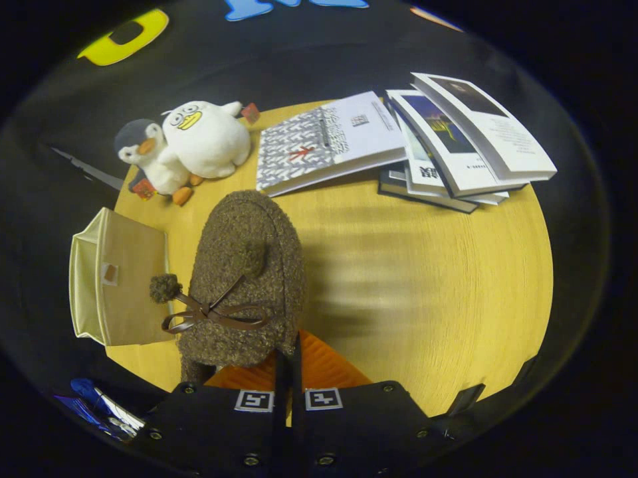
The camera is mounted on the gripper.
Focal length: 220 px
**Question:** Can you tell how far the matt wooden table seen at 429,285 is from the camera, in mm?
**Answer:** It's roughly 287 millimetres from the lens.

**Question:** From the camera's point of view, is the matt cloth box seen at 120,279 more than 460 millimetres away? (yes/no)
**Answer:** no

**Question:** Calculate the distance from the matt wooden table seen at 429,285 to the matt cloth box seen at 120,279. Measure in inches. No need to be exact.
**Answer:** About 19 inches apart.

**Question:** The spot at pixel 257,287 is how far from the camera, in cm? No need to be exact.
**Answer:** Maybe 12 centimetres.

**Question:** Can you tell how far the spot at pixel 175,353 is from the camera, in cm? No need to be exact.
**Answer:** That's 32 centimetres.

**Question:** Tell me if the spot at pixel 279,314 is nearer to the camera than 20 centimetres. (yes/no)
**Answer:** yes

